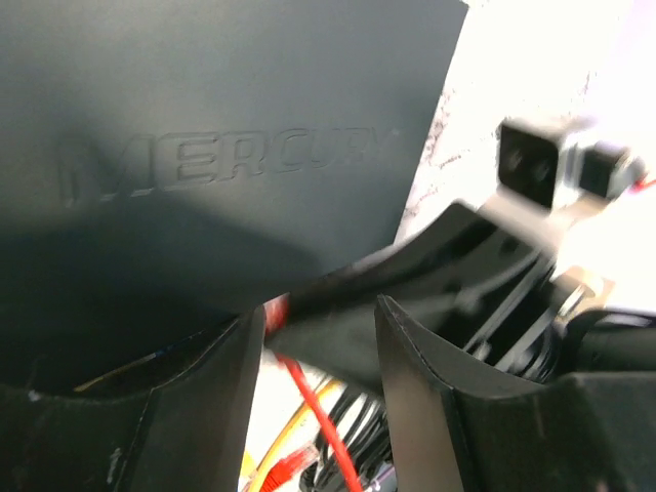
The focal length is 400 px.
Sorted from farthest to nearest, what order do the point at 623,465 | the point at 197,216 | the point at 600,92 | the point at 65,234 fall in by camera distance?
the point at 600,92 → the point at 197,216 → the point at 65,234 → the point at 623,465

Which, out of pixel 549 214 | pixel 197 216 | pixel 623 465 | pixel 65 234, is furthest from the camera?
pixel 549 214

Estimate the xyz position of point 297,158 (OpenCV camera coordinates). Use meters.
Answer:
(-0.009, -0.025, 0.108)

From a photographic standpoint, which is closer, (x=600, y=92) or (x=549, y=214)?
(x=549, y=214)

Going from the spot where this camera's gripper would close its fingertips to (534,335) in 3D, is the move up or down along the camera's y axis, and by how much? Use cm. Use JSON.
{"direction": "down", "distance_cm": 2.0}

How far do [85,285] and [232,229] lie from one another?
3.5 cm

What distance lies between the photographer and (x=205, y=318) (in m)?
0.109

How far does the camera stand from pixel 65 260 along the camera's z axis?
0.238 feet

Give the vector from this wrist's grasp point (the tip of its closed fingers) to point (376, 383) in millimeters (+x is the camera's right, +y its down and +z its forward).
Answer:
(28, 43, 37)

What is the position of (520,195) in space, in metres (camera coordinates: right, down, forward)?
(0.101, -0.030, 0.212)

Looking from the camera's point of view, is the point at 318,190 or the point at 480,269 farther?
the point at 480,269

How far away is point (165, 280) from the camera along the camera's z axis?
93mm

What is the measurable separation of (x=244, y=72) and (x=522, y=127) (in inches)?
6.21

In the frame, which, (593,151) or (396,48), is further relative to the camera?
(593,151)

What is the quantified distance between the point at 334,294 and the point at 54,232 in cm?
11.8

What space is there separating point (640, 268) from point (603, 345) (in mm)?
460

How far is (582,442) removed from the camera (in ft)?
0.104

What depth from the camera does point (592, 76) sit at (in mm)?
499

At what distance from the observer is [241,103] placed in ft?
0.283

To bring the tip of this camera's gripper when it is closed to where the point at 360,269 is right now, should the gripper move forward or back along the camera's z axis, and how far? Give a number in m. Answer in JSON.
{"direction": "forward", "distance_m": 0.038}

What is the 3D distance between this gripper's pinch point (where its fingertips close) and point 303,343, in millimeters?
26

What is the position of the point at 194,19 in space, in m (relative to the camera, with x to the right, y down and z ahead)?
(-0.024, -0.041, 0.071)

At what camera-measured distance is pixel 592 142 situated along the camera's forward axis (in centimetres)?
17.5

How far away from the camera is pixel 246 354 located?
13.0 cm

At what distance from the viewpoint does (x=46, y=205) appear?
66 millimetres

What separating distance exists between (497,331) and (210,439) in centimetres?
14.4
